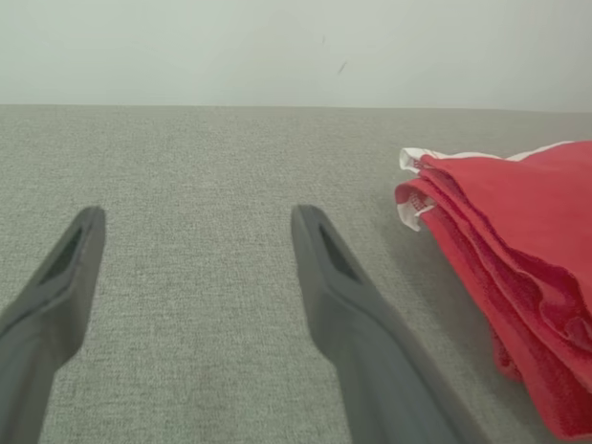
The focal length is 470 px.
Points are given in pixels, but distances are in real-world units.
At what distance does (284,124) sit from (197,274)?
0.744 ft

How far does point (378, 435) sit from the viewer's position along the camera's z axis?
2.78 inches

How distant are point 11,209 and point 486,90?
0.701m

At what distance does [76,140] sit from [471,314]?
310 millimetres

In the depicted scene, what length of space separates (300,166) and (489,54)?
0.496 m

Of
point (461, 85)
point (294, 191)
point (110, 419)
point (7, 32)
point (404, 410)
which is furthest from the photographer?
point (461, 85)

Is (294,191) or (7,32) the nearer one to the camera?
(294,191)

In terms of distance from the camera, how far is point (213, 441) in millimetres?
187

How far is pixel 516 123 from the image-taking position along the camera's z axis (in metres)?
0.535

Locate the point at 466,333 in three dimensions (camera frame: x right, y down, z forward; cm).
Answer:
(8.4, 5.6, 25.7)

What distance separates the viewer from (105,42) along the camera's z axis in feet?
1.824

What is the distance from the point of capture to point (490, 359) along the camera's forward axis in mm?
247

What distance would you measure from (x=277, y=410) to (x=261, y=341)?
0.034m

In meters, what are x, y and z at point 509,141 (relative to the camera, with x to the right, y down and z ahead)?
(0.196, -0.077, 0.476)

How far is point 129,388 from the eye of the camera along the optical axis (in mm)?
192

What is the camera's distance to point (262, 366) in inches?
8.51

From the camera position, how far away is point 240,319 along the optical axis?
23.3 centimetres

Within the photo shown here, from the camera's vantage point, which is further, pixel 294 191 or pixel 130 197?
pixel 294 191

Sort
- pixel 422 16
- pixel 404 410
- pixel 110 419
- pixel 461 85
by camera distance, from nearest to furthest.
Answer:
pixel 404 410 → pixel 110 419 → pixel 422 16 → pixel 461 85

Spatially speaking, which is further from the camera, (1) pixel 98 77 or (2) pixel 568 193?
(1) pixel 98 77

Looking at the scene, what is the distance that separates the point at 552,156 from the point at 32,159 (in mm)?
362

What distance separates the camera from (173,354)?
20.9cm

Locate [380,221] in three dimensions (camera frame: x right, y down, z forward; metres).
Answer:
(0.053, -0.001, 0.318)
